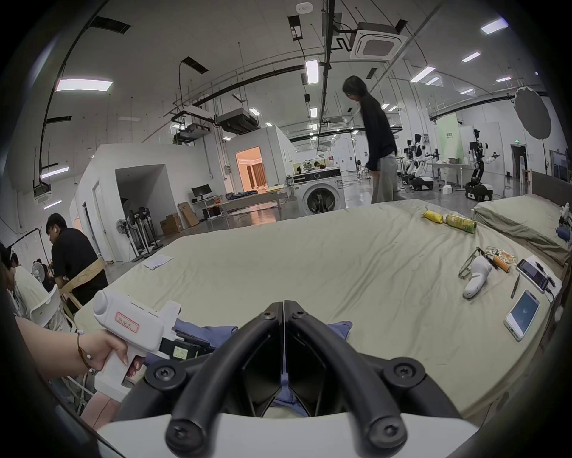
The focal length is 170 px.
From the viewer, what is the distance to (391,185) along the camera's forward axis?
1249 mm

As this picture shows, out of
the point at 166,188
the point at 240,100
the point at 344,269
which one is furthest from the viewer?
the point at 240,100

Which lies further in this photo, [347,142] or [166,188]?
[347,142]

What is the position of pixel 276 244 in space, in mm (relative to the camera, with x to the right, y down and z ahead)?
(-43, 70, 764)

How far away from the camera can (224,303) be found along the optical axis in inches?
16.88

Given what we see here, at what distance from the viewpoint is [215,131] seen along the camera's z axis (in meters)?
5.822

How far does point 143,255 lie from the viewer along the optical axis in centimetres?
312.0

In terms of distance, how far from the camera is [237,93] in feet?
19.253

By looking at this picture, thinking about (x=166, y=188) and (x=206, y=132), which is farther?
(x=206, y=132)

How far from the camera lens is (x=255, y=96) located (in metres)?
6.424

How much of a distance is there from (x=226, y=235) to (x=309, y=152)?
25.248ft

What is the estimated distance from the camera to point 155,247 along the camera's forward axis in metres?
3.602

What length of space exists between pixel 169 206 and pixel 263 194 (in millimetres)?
4718

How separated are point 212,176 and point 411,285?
7.264 m

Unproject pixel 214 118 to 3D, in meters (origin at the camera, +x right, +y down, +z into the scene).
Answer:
(-2.742, -4.221, 5.190)

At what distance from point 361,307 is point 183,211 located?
5945 mm

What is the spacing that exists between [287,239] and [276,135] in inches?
263.63

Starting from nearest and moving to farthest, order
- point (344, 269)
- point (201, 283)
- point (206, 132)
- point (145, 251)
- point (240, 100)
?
point (344, 269) < point (201, 283) < point (145, 251) < point (206, 132) < point (240, 100)

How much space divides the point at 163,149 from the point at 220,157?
2.411 m

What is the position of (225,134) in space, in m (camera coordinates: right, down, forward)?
(-2.705, -4.216, 6.459)

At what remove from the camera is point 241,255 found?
0.735m

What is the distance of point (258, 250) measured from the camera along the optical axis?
747 millimetres

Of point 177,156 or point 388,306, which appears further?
point 177,156
